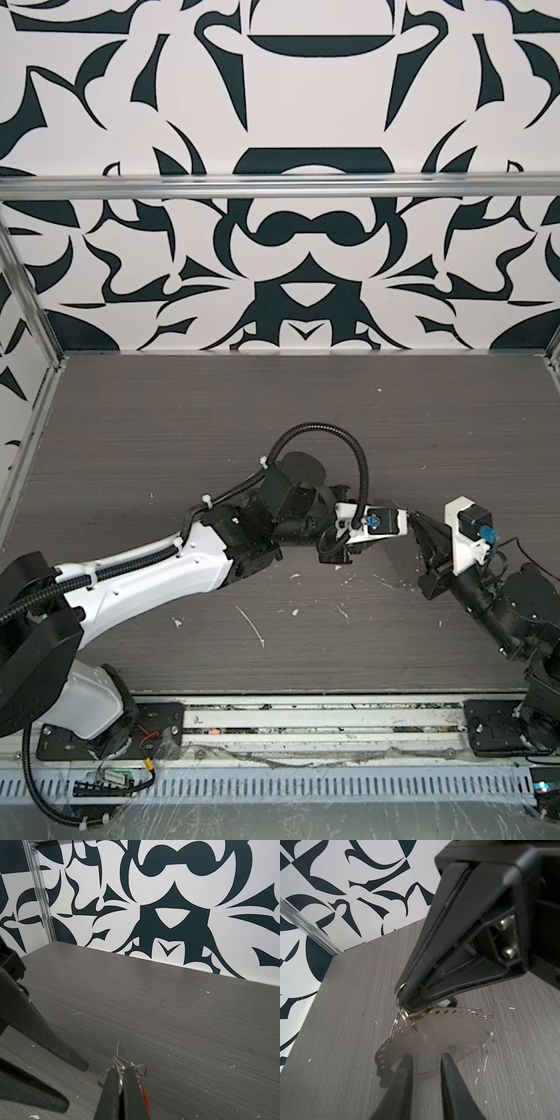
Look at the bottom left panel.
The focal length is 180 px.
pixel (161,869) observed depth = 53.6 cm
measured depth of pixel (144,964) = 66.3 cm
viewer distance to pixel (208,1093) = 30.2 cm
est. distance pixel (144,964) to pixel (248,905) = 34.5 cm
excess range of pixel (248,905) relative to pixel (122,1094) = 42.8 cm
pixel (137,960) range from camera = 68.5 cm
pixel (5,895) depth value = 64.3 cm
